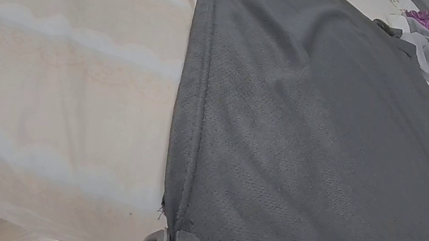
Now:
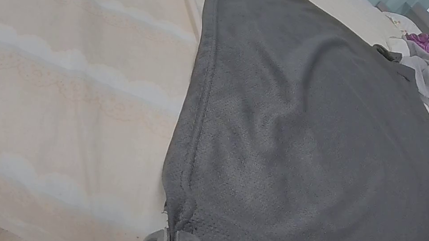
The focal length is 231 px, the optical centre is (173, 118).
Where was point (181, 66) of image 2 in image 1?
[174, 29]
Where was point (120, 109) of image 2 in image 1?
[107, 73]
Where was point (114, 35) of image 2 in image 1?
[101, 0]
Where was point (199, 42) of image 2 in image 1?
[194, 6]
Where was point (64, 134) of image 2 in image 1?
[47, 101]
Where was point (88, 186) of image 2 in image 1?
[74, 158]
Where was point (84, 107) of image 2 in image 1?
[68, 71]
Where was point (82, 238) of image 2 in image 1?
[72, 218]
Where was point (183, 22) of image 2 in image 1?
out of view
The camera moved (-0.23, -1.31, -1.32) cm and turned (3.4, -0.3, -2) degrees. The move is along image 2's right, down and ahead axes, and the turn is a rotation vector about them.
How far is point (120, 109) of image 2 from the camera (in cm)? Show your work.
Match in image 1: (107, 73)
Lens distortion: small
With the camera's turn undone = (107, 73) rotated by (-3.4, 0.3, 2) degrees = (110, 85)
Parallax in y = 85 - 109 = -24 px
Pixels from centre = 85 - 118 = -33 px
Depth = (focal length × move down - pixels from centre × move ahead) / parallax = (231 × (-1.31) - (-33) × (-1.32)) / (-24) = (-302.61 - 43.56) / (-24) = -346.17 / (-24) = 14.4 cm
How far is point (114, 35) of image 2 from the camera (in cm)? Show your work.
Match in image 1: (101, 0)
Lens distortion: too large to triangulate
Depth ≈ 16.7 cm
